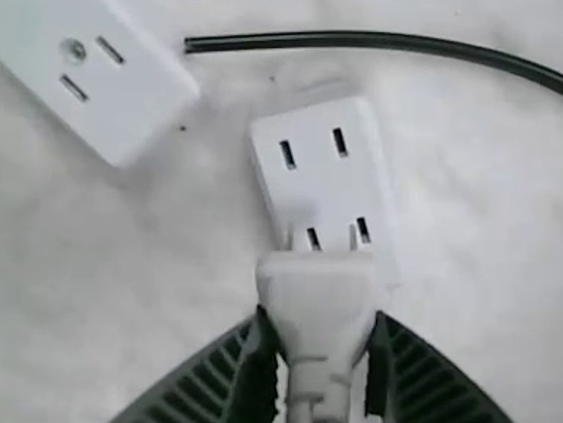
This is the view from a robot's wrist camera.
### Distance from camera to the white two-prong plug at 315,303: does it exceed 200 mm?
no

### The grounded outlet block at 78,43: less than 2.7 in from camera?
no

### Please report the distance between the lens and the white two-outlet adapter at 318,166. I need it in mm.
The white two-outlet adapter at 318,166 sits about 153 mm away.

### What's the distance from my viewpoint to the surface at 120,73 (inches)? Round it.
Approximately 6 in.

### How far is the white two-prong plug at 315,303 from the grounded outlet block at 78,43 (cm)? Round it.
About 7 cm, straight-line.

